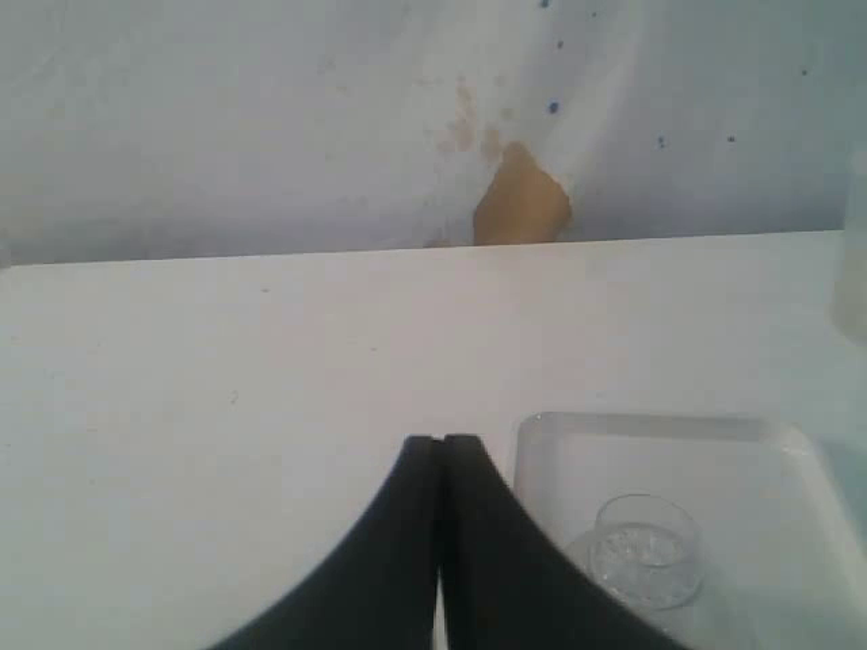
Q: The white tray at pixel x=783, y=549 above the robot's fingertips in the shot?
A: no
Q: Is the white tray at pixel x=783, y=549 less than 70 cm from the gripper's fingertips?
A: yes
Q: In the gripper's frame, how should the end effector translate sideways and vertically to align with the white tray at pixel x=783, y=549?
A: right by 17.4 cm, down by 16.5 cm
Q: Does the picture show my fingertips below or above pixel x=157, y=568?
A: above
